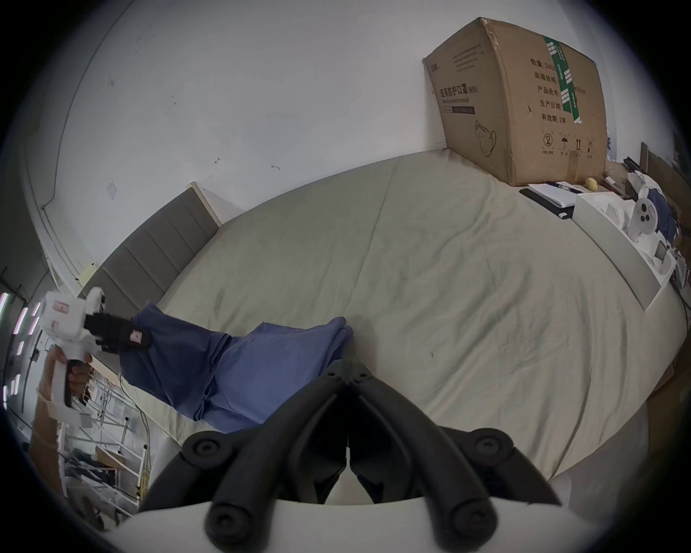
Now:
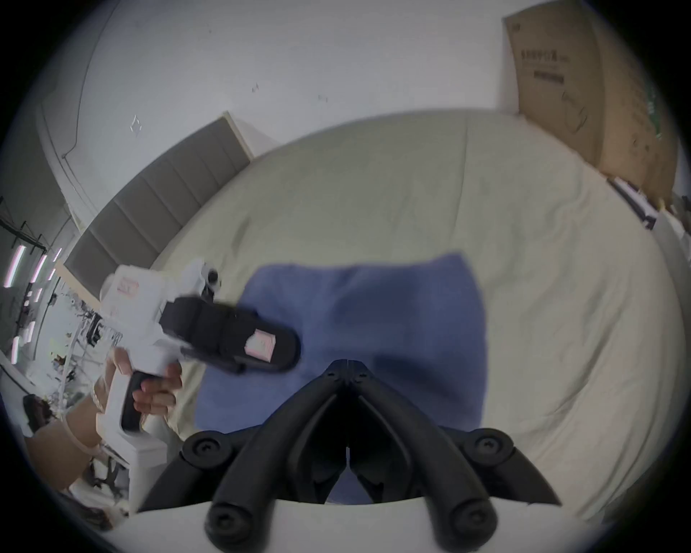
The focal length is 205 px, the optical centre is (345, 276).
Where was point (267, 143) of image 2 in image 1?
[233, 210]
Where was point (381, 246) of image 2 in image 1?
[309, 303]
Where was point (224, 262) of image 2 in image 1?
[209, 324]
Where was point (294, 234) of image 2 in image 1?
[257, 300]
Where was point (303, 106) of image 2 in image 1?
[259, 174]
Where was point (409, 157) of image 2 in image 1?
[336, 225]
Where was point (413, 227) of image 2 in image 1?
[330, 286]
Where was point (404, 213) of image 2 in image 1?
[325, 276]
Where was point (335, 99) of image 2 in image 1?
[285, 166]
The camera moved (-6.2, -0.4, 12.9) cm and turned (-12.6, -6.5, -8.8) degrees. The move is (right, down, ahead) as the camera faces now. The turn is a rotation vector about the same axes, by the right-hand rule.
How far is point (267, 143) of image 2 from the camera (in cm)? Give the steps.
Same point in image 1: (233, 210)
Lens distortion: too large to triangulate
Estimated depth ≈ 100.8 cm
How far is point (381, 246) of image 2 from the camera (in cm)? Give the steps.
Same point in image 1: (309, 303)
Lens distortion: small
With the camera's turn undone = (309, 303) rotated by (12.6, 6.5, 8.8) degrees = (332, 254)
Shift in x = 332 − 381 = -49 px
Pixels from centre = 332 − 345 = -13 px
Depth = (focal length × move right − pixels from centre × move ahead) ÷ shift = (205 × (-6.2) − (-13) × 12.9) ÷ (-49) = (-1271 − (-167.7)) ÷ (-49) = -1103.3 ÷ (-49) = 22.5 cm
